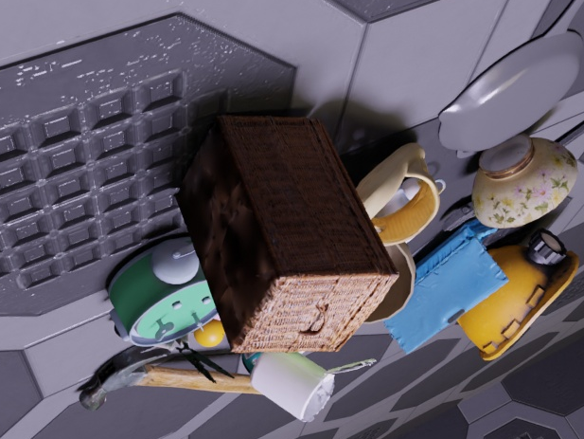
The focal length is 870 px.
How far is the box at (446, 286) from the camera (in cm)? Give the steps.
Edge pixels: (385, 325), (497, 230)
Physical span ≈ 23.1 cm
Span in pixels = √((497 - 385)² + (325 - 230)²) = 147 px
Distance = focal length · physical span / span in pixels = 870 · 23.1 / 147 = 136.7 cm
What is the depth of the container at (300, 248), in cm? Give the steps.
Edge pixels: (241, 115), (330, 352)
Physical span ≈ 22.1 cm
Span in pixels = √((330 - 241)² + (352 - 115)²) = 253 px
Distance = focal length · physical span / span in pixels = 870 · 22.1 / 253 = 76.0 cm
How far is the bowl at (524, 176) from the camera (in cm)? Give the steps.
Edge pixels: (473, 181), (576, 181)
Physical span ≈ 13.0 cm
Span in pixels = 576 - 473 = 103 px
Distance = focal length · physical span / span in pixels = 870 · 13.0 / 103 = 109.8 cm
